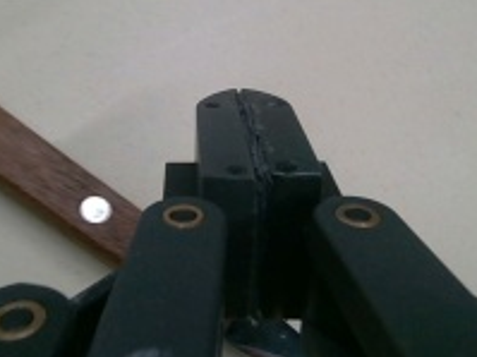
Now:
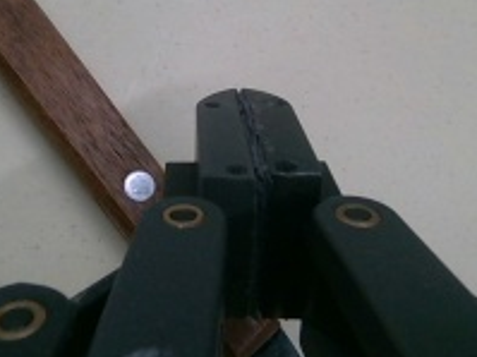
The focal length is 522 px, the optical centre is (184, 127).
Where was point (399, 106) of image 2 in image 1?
hidden
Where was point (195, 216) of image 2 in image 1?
on the gripper
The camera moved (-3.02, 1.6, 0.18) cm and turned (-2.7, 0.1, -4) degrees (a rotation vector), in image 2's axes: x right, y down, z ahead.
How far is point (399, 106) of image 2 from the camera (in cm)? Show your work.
Match in image 1: hidden, so can't triangulate
Depth ≈ 13.9 cm
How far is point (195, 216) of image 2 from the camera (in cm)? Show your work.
Match in image 1: it moves with the camera, so can't triangulate
Depth ≈ 7.4 cm
